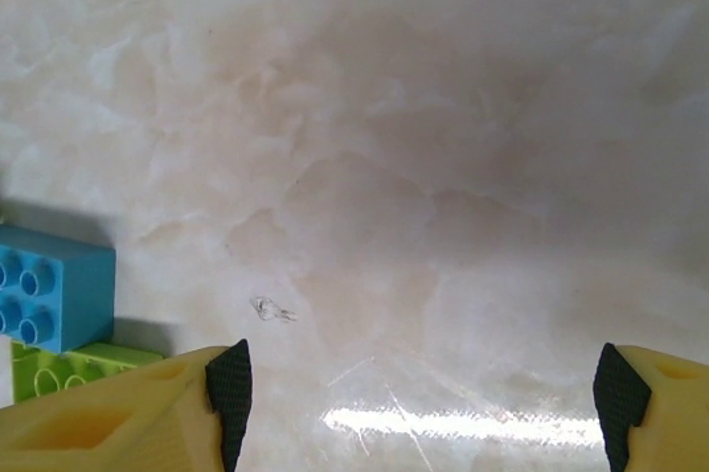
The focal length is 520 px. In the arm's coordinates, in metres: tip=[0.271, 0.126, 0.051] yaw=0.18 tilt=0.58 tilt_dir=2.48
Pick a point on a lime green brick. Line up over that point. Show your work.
Lime green brick: pixel (40, 372)
Where the gripper would land: (487, 309)
Error right in the picture: about -0.158 m
Error up in the picture: about -0.036 m
Picture right, in the arm's axes = (cos(yaw), sin(yaw)) = (cos(0.18), sin(0.18)) = (0.984, 0.179)
Picture up, in the arm's axes = (-sin(yaw), cos(yaw)) = (-0.179, 0.984)
Move = error right * picture right + error up * picture up = -0.158 * (0.984, 0.179) + (-0.036) * (-0.179, 0.984) = (-0.149, -0.064) m
Target = tip + move = (0.271, 0.126) + (-0.149, -0.064) = (0.122, 0.062) m
Length of the move = sqrt((-0.149)^2 + (-0.064)^2) = 0.162 m
Lined up to begin with (within 0.02 m)? 0.162 >= 0.02, so no
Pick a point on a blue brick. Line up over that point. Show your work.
Blue brick: pixel (54, 282)
Where the gripper would land: (487, 309)
Error right in the picture: about -0.136 m
Error up in the picture: about -0.001 m
Picture right, in the arm's axes = (cos(yaw), sin(yaw)) = (cos(0.18), sin(0.18)) = (0.984, 0.179)
Picture up, in the arm's axes = (-sin(yaw), cos(yaw)) = (-0.179, 0.984)
Move = error right * picture right + error up * picture up = -0.136 * (0.984, 0.179) + (-0.001) * (-0.179, 0.984) = (-0.134, -0.025) m
Target = tip + move = (0.271, 0.126) + (-0.134, -0.025) = (0.137, 0.101) m
Length of the move = sqrt((-0.134)^2 + (-0.025)^2) = 0.136 m
Lined up to begin with (within 0.02 m)? 0.136 >= 0.02, so no
